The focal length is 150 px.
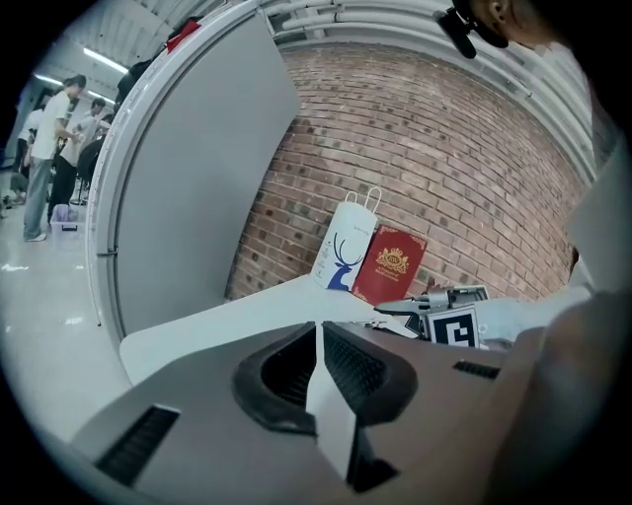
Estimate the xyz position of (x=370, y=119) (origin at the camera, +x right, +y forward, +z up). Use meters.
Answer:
(0.256, 0.544, 0.623)

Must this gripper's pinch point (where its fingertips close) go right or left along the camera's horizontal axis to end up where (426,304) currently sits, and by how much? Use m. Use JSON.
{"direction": "right", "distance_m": 0.161}

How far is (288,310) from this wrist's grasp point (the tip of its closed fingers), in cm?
17.6

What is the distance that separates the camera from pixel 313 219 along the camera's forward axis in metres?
0.619

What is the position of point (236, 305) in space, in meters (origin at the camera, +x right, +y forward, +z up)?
(-0.126, 0.211, -0.086)

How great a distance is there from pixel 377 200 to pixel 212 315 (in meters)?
0.613

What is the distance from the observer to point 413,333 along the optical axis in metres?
0.341

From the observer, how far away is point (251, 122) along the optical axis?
1.305 ft

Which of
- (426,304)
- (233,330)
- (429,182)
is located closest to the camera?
(233,330)

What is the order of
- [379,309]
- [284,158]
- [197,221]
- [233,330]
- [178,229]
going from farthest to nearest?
[284,158]
[197,221]
[178,229]
[379,309]
[233,330]

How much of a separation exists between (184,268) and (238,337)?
43.9 cm

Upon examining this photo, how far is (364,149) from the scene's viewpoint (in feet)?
1.828

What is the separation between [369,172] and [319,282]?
0.486 meters

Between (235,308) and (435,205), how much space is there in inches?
28.24

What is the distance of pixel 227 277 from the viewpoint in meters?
0.656

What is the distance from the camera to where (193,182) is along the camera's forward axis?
332mm

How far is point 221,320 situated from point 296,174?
25.63 inches

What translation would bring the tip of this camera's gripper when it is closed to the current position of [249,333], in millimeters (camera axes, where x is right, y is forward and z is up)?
(-95, 59, -54)

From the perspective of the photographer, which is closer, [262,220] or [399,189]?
[399,189]

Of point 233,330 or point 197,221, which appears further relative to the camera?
point 197,221

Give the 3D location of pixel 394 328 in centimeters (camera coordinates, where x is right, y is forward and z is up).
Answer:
(20.8, 34.5, -20.8)

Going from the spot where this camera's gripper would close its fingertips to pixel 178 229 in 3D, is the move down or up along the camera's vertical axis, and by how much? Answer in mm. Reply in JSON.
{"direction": "up", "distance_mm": 119}

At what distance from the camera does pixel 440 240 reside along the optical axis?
485 millimetres

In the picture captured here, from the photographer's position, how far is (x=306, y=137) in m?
0.626

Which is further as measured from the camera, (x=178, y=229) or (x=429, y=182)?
(x=429, y=182)

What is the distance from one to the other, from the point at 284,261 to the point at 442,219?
2.256 feet

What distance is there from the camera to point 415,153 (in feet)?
1.641
